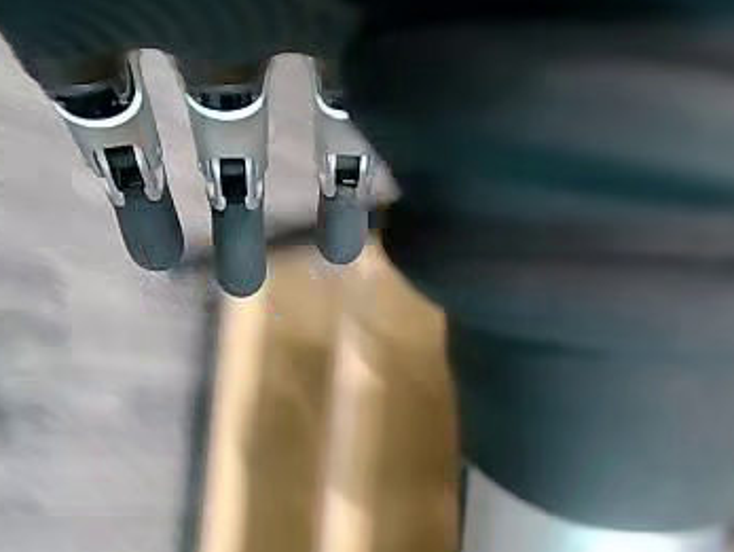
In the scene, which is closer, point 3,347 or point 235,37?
point 235,37

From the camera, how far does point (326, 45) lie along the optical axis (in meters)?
0.074

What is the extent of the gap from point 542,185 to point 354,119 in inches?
0.90

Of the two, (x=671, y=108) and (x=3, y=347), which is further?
(x=3, y=347)

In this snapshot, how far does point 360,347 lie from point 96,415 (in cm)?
31.0

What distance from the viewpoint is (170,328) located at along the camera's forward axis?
0.639 metres

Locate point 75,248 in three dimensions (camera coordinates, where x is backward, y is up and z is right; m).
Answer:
(-0.580, 0.027, -0.274)

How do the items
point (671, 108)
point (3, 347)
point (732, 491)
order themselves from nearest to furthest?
point (671, 108) < point (732, 491) < point (3, 347)

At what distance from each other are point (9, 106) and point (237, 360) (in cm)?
29.9

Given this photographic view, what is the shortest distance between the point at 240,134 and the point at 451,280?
7.2 cm

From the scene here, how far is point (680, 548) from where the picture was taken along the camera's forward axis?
0.246ft

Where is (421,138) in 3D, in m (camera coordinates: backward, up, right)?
(-0.063, 0.013, 0.005)

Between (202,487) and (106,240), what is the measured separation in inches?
10.82

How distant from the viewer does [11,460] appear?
52.5 centimetres

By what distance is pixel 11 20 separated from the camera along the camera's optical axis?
7.8 cm

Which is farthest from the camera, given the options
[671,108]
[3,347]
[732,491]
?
[3,347]

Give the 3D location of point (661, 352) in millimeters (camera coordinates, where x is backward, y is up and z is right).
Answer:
(-64, -8, 28)

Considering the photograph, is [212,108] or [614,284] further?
[212,108]

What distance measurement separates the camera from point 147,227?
0.145 meters

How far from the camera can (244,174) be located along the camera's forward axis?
0.140 metres

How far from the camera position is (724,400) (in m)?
0.067

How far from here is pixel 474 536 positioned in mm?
87

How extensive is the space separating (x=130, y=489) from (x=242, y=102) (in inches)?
22.76
